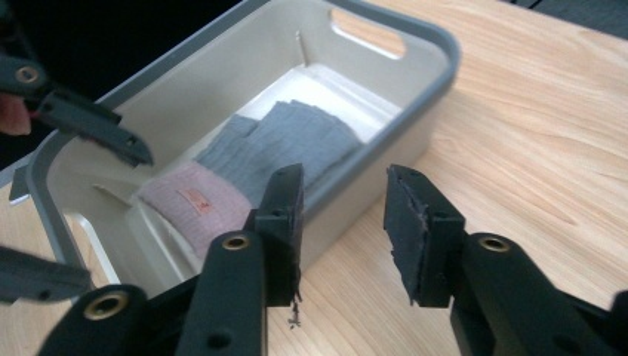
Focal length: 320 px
### Tell which is farther away: the point at (x=279, y=221) or the folded glove at (x=277, y=144).
folded glove at (x=277, y=144)

### How far does the camera sit from the point at (x=245, y=192), in metres? Digits only.
0.239

### What depth would a depth sensor at the camera report for the point at (x=288, y=125), in metres? Digits only.
0.279

### What's the depth of the point at (x=458, y=175) in this frame, in metres? Digits only.
0.252

### The point at (x=94, y=239): more than 0.14 m from the lens or not?
yes

### Depth to the point at (x=123, y=297), please. [metres] Digits only.
0.057

### what depth is the point at (x=480, y=131) at
[metres] Digits only.
0.270

### I'd like to know the distance between the point at (x=288, y=125) and the folded glove at (x=277, y=144). [metres] Digits only.
0.023

